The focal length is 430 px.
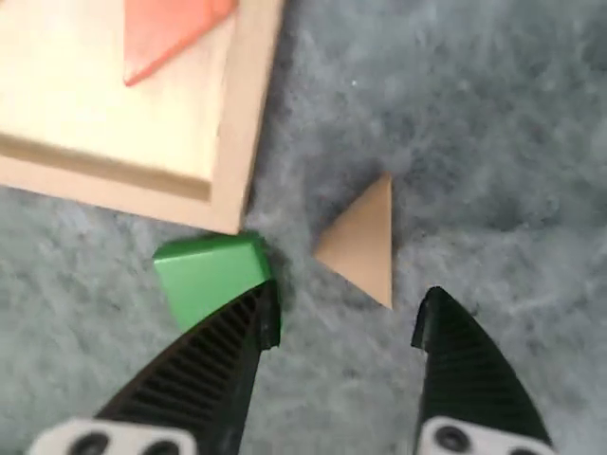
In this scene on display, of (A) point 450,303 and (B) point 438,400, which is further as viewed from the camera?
(A) point 450,303

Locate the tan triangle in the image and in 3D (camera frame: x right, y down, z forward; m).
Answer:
(362, 243), at (0.015, 0.004, 0.126)

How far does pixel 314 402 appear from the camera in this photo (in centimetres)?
17.5

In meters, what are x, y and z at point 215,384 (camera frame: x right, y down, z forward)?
(-0.020, 0.032, 0.088)

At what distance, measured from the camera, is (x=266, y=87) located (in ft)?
0.367

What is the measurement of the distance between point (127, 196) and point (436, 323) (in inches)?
3.66

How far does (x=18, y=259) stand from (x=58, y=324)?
31 millimetres

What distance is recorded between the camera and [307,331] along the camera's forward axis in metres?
0.158

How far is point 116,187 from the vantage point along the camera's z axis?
0.124 meters

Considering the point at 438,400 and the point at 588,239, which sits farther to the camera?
the point at 588,239

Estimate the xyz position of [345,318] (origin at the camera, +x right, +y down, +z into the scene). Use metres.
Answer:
(0.012, 0.033, 0.154)

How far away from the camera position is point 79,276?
6.01 inches

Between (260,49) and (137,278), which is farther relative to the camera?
(137,278)

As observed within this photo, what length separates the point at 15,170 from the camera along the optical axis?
123 mm

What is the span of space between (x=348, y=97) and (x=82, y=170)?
0.258 feet

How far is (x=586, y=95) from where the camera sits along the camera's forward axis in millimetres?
113

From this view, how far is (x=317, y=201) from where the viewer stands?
0.133 metres
